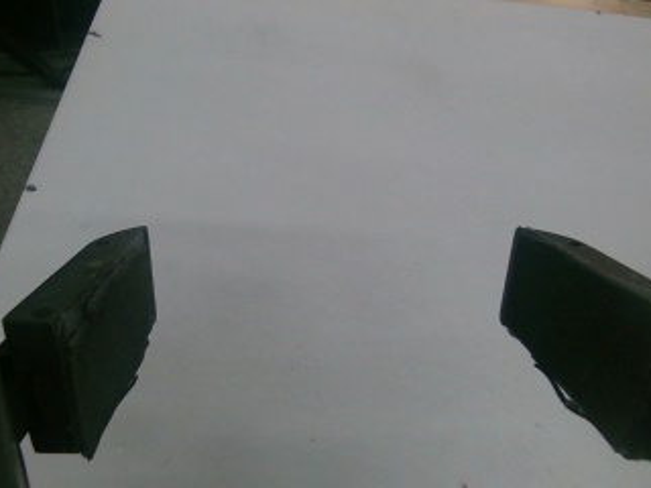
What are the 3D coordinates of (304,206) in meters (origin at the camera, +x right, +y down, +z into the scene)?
(-0.012, -0.020, 0.234)

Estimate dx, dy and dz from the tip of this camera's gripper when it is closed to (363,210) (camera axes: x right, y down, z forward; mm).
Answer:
(21, -25, 128)

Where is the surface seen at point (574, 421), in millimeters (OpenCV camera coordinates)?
(101, 73, 190)

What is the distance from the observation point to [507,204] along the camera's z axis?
26.7 centimetres

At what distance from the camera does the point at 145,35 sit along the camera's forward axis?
299 millimetres

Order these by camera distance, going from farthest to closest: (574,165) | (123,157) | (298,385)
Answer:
1. (574,165)
2. (123,157)
3. (298,385)

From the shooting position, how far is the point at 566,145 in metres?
0.31

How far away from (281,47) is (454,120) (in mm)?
136

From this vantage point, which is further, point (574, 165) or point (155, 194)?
point (574, 165)

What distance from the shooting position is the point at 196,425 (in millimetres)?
154

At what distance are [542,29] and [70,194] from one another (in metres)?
0.42

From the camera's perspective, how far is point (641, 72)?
39.6 cm

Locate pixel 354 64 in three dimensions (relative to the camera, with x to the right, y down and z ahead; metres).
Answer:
(0.021, -0.134, 0.330)

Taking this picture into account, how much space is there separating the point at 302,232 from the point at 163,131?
0.337 feet

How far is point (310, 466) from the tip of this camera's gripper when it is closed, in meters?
0.09

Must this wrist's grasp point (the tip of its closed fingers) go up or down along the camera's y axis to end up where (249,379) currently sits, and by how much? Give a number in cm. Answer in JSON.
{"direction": "down", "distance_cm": 4.7}

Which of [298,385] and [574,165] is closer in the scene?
[298,385]

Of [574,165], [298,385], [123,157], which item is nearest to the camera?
[298,385]

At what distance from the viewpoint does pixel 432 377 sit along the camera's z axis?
0.622ft

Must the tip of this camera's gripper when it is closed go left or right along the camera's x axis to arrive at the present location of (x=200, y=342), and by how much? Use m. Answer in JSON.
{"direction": "left", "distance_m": 0.050}

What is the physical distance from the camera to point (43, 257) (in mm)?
176

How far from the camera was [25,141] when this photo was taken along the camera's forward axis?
827 millimetres

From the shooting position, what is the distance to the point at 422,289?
216mm

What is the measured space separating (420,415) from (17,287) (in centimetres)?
16.9

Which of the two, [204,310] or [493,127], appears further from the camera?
[493,127]

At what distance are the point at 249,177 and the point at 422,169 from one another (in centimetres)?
10.5

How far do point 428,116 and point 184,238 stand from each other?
0.624 feet
